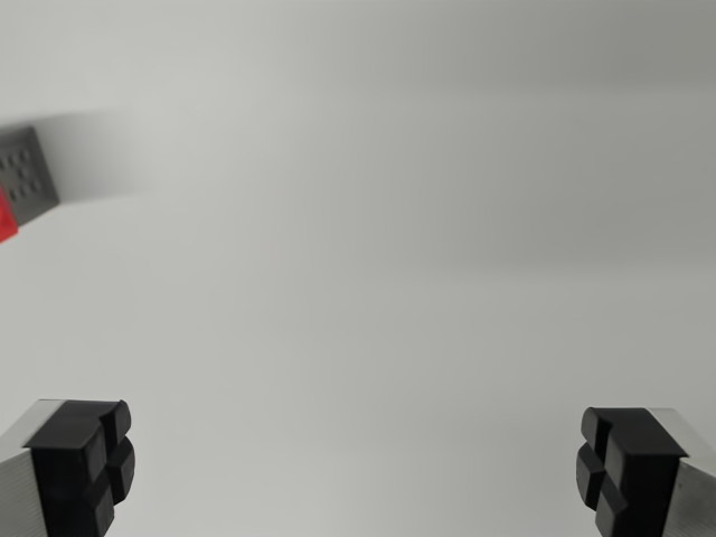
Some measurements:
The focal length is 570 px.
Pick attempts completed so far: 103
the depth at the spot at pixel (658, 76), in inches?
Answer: 14.3 in
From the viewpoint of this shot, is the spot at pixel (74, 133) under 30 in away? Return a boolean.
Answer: true
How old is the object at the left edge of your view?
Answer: Can't tell from the photo.
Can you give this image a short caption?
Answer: Open gripper above a nearly empty surface
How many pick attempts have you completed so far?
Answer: I have completed 103 pick attempts so far.
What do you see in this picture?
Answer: I see my two black-tipped gripper fingers over a mostly bare, pale grey surface, with a grey and red object partly in view at the left edge.
